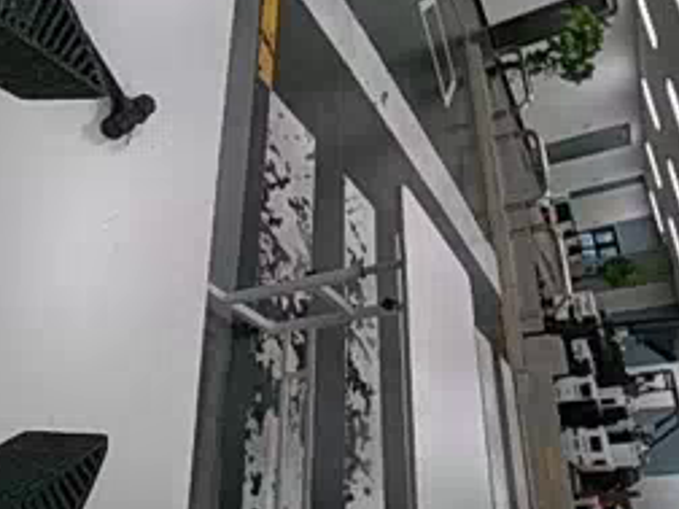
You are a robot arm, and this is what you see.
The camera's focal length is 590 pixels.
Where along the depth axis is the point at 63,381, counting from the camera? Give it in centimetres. approximately 45.1 cm
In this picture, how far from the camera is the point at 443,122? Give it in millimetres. approximately 5704 mm
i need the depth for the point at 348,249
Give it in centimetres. approximately 294.9 cm
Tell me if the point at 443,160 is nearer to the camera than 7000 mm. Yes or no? yes
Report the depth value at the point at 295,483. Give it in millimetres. approximately 2075 mm
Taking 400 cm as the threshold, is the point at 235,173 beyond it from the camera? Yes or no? no
